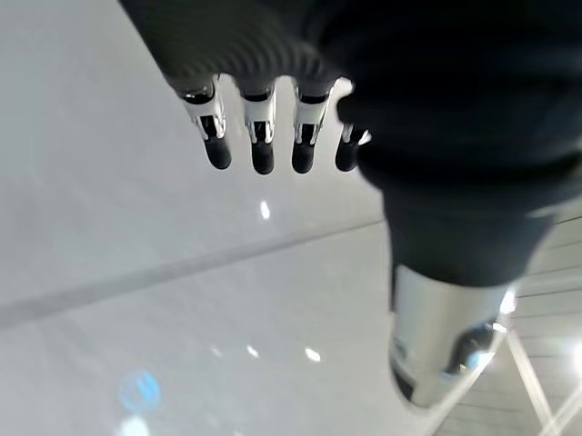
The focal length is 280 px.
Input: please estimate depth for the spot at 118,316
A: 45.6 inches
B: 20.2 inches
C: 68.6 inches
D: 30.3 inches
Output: B: 20.2 inches
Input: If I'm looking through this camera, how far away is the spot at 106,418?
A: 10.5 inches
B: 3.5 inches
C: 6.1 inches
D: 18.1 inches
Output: D: 18.1 inches
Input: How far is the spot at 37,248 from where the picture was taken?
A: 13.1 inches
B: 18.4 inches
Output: B: 18.4 inches
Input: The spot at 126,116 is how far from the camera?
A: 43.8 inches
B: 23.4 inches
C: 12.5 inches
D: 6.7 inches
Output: B: 23.4 inches
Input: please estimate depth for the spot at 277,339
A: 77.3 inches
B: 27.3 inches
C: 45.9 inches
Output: B: 27.3 inches
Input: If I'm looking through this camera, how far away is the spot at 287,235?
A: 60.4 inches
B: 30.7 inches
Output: B: 30.7 inches
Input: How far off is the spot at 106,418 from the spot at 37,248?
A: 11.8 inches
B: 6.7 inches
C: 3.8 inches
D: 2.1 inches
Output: A: 11.8 inches
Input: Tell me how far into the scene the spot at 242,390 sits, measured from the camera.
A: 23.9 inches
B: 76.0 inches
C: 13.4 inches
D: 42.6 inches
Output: A: 23.9 inches
